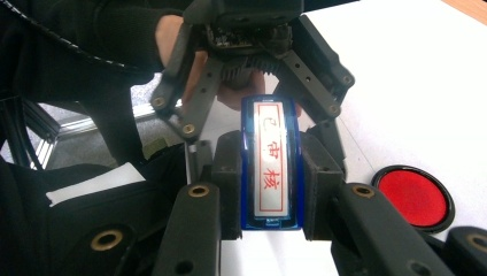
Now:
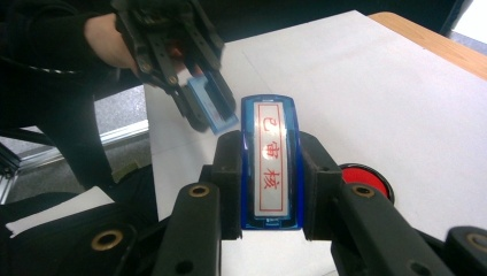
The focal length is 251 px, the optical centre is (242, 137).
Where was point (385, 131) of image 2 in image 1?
[444, 131]
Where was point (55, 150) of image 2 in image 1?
[91, 120]
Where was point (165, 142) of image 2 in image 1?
hidden
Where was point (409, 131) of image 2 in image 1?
[475, 133]
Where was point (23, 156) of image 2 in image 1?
[62, 123]
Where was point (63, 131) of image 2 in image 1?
[99, 105]
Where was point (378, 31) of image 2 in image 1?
[443, 13]
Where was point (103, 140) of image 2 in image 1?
[135, 114]
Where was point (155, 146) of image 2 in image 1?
hidden
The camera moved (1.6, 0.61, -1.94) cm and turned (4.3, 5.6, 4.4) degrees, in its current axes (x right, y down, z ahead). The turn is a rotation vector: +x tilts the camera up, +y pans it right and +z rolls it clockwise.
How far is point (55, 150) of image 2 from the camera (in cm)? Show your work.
Match in image 1: (91, 120)
Lens distortion: small
Without the rotation = (91, 120) rotated by (-4.3, -5.6, -4.4) degrees = (55, 152)
Disparity in y = 152 − 150 = 2 px, too small to triangulate
Depth ≈ 134.2 cm
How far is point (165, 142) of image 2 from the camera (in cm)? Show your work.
Match in image 1: hidden, so can't triangulate
Depth ≈ 35.3 cm
